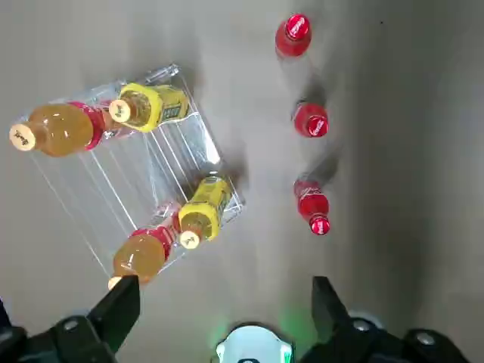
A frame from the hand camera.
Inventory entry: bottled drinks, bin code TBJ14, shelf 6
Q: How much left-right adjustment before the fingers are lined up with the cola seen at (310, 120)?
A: Right 0.093 m
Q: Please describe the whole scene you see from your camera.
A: A clear plastic tray on a smooth grey surface holds several bottles, some with yellow labels and some with amber contents and red labels. To the right, a few small red bottles are spread out in a rough line. Your dark gripper fingers and a white device with a green glow show at the bottom edge.
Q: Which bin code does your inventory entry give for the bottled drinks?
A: The bin code for the bottled drinks is TBJ14.
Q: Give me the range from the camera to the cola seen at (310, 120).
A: 0.390 m
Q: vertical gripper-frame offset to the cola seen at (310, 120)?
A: Up 0.107 m
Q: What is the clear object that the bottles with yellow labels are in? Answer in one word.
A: Tray
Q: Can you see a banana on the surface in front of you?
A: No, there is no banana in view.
